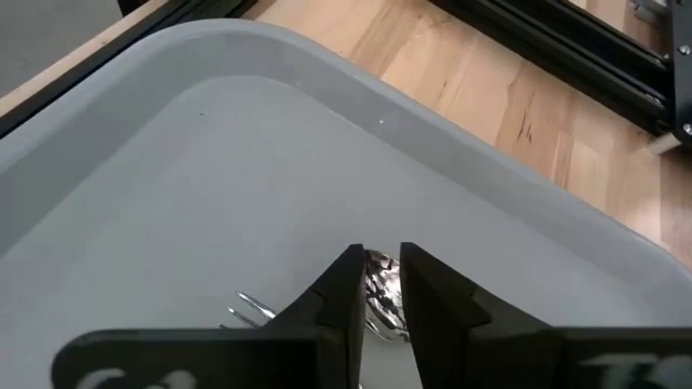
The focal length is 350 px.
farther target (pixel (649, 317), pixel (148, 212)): pixel (649, 317)
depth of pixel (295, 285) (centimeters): 16
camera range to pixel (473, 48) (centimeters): 28
